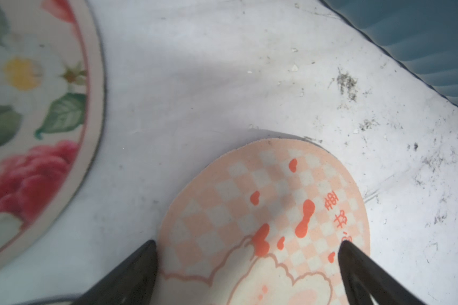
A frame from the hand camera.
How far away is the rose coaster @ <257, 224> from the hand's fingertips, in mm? 13 millimetres
